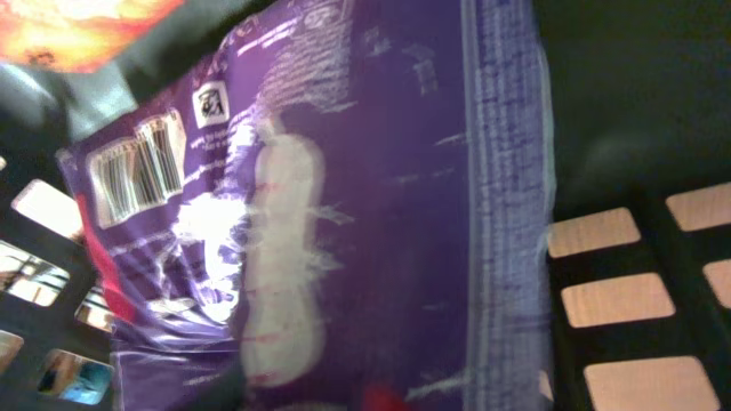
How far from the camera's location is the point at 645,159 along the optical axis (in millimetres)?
127

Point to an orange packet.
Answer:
(80,17)

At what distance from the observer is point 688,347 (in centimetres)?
9.9

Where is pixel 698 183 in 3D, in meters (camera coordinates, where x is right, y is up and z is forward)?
(0.115, 0.008, 0.127)

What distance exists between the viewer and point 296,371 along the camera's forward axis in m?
0.071

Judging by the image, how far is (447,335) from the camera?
2.69 inches

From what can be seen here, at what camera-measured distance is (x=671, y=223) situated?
116 mm

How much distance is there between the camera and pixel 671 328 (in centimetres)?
10.3

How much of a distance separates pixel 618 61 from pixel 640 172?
46 millimetres

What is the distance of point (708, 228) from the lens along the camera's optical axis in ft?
0.361

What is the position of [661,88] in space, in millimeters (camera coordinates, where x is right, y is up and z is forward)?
(87, 35, 108)

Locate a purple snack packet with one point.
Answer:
(377, 206)

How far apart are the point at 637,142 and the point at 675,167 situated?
0.016 m

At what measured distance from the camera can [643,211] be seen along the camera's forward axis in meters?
0.123
